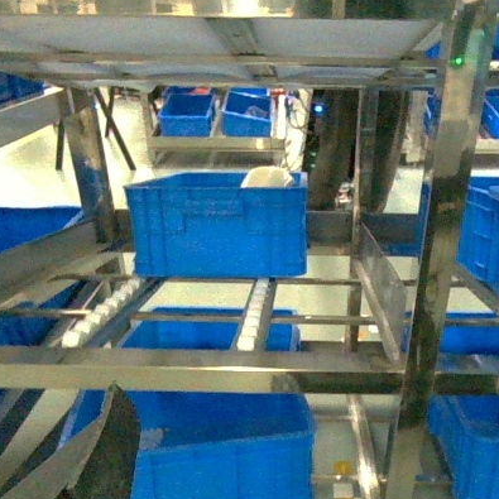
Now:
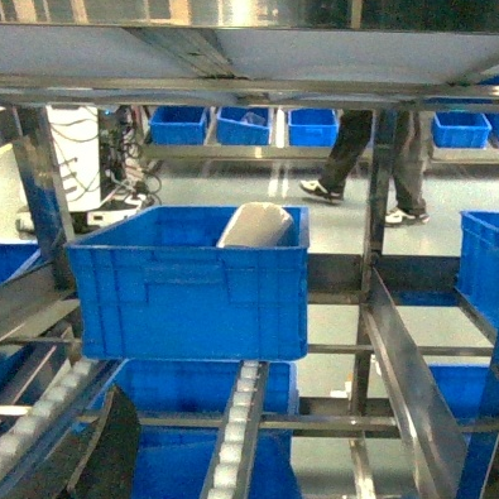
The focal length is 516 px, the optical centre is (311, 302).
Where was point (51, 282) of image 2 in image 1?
[93, 235]
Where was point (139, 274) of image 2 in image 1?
[179, 209]
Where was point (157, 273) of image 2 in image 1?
[192, 208]
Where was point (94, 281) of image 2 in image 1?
[144, 214]
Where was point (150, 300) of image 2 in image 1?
[187, 229]
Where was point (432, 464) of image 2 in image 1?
[397, 331]
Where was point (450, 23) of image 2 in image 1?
[377, 11]
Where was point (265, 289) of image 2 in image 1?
[275, 221]
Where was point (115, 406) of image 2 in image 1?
on the gripper
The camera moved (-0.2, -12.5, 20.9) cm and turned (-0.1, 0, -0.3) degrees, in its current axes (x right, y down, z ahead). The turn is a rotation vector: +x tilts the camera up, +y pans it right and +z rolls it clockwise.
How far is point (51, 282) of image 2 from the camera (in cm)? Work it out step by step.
Same point in image 1: (93, 235)
Lens distortion: small
Corrected for the turn = (93, 235) rotated by (0.1, 0, 0.3) degrees = (93, 233)
Disparity in y = 233 - 282 = -49 px
Pixels from centre = 233 - 302 = -69 px
Depth = (focal length * move down - pixels from centre * move ahead) / disparity = (516 * (-12.5) - (-69) * 20.9) / (-49) = (-6450 - (-1442.1)) / (-49) = -5007.9 / (-49) = 102.2 cm
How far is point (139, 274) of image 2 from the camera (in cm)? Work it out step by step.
Same point in image 1: (179, 209)
Lens distortion: small
Corrected for the turn = (179, 209) rotated by (0.1, 0, 0.3) degrees = (179, 207)
Disparity in y = 207 - 274 = -67 px
Pixels from centre = 207 - 302 = -95 px
Depth = (focal length * move down - pixels from centre * move ahead) / disparity = (516 * (-12.5) - (-95) * 20.9) / (-67) = (-6450 - (-1985.5)) / (-67) = -4464.5 / (-67) = 66.6 cm
